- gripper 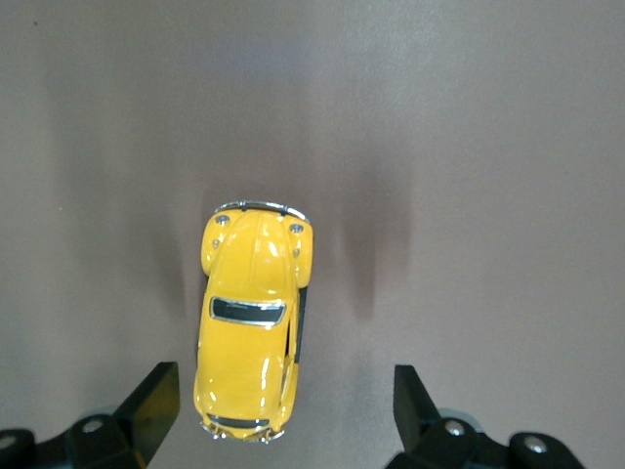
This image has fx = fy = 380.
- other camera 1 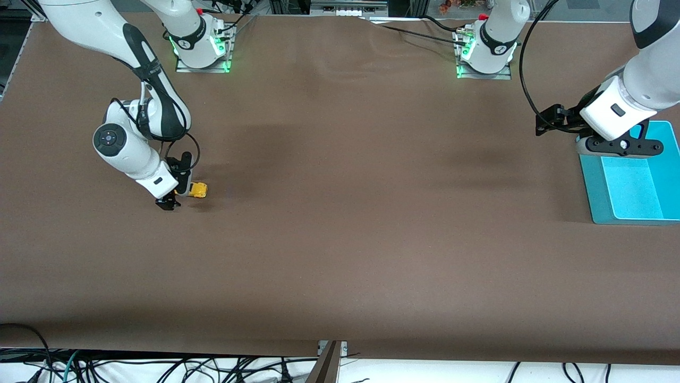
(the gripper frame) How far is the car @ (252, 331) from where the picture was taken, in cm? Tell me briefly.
The car @ (252, 331) appears at a camera distance of 14.5 centimeters.
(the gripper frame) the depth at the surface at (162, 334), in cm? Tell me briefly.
The camera depth at the surface at (162, 334) is 17.8 centimeters.
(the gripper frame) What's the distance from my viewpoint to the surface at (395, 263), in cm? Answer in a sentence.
The camera sees the surface at (395, 263) at a depth of 17.4 centimeters.
